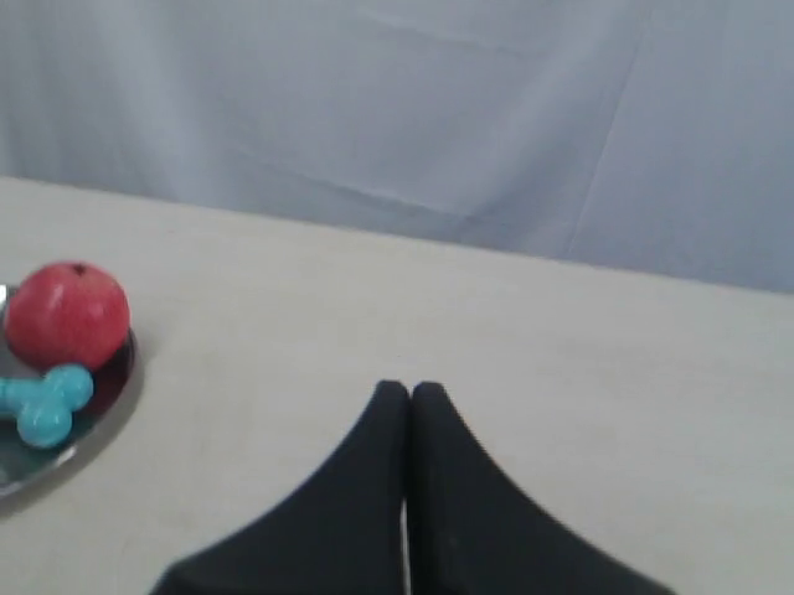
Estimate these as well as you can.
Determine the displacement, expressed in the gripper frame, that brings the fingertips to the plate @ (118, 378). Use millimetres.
It's 203 mm left, 158 mm down and 300 mm forward in the gripper's frame.
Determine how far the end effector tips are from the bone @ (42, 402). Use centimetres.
It measures 36.1 cm.
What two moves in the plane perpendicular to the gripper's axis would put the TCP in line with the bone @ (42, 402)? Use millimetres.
To line the gripper up with the bone @ (42, 402) in its own frame, it should move 225 mm left and 142 mm down.
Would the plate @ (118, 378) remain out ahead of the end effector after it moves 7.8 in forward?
Yes.
